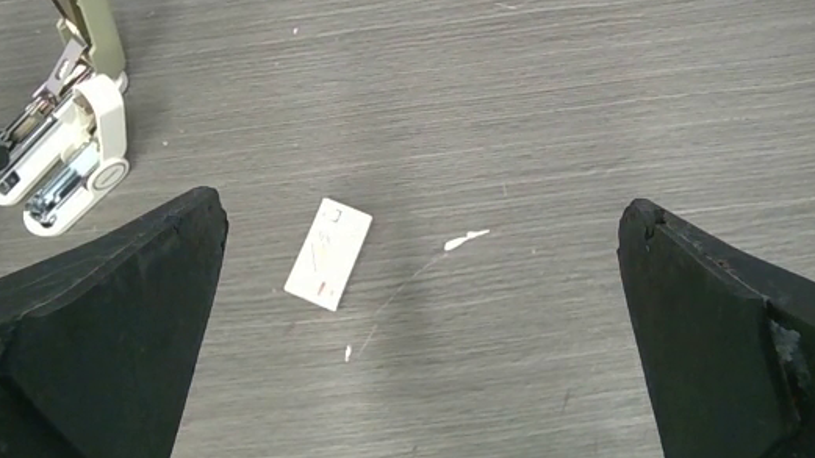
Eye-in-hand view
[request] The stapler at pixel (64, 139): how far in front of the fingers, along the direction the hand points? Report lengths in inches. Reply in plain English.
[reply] The approach depth from the fingertips to the stapler at pixel (64, 139) is about 6 in.
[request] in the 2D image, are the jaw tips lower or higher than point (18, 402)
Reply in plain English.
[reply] In the 2D image, the jaw tips appear higher than point (18, 402).
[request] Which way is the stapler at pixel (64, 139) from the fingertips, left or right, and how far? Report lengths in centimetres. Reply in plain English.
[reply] The left/right gap between the gripper fingers and the stapler at pixel (64, 139) measures 20 cm to the left.
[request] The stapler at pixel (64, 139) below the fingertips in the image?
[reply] No.
